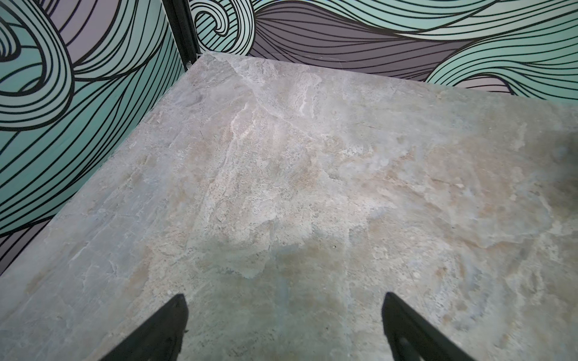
Euclidean distance the point at (234,145) to the point at (226,61) (centimeters)	20
sensor-to-point at (234,145) distance (centimeters)	25
3D dist the point at (145,78) to the point at (487,148) (centimeters)	50
larger camera distance the point at (226,61) or the point at (487,148)	point at (226,61)
Distance (the point at (423,19), the point at (133,31)) (centimeters)	44
depth of the point at (445,310) (centimeters)	16
depth to the point at (133,31) (centimeters)	29
the point at (423,19) observed depth (centimeters)	32
